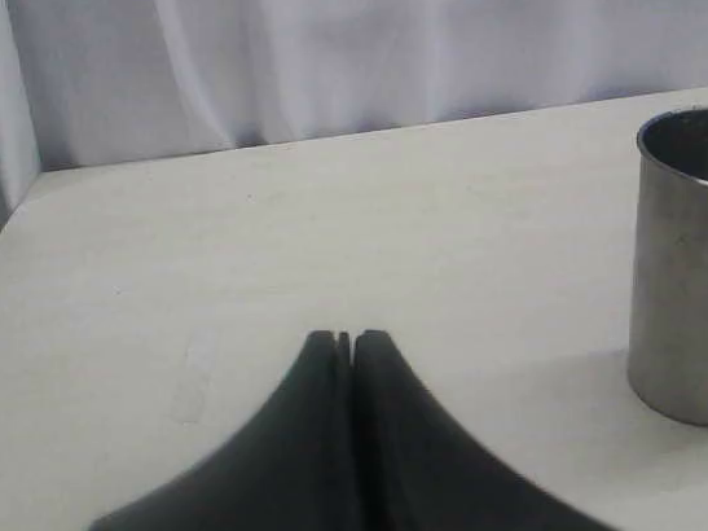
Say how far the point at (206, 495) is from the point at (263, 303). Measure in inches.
15.2

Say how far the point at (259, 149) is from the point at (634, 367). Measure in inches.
17.2

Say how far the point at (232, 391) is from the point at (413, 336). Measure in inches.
4.5

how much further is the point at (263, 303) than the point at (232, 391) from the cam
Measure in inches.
2.6

